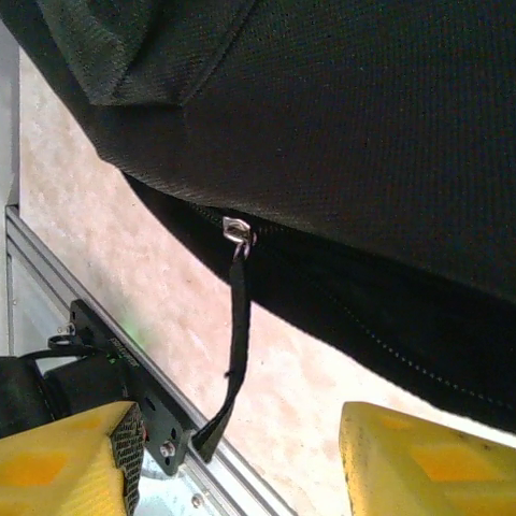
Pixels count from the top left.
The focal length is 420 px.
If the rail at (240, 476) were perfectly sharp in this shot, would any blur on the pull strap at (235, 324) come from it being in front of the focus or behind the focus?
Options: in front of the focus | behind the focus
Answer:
in front of the focus
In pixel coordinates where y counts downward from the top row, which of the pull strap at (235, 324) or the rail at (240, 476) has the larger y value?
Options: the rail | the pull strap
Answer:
the rail
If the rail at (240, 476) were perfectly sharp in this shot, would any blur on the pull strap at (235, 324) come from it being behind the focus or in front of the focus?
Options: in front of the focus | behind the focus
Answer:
in front of the focus
